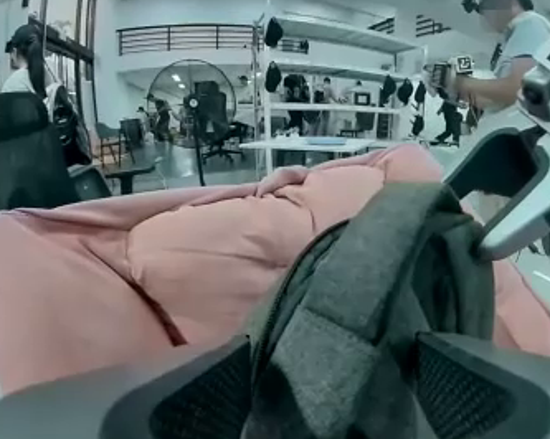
In camera coordinates, the surface at <131, 261> has a depth of 23 centimetres.
The camera's distance to the surface at <415, 47> is greater than its distance to the surface at <324, 220> by 206 centimetres.
The picture puts the surface at <531, 330> at a depth of 27 centimetres.
The surface at <393, 94> is at a depth of 263 centimetres.
From the viewpoint of this photo, the surface at <283, 25> is 210 centimetres away.
The camera is separated from the surface at <265, 80> by 215 centimetres.
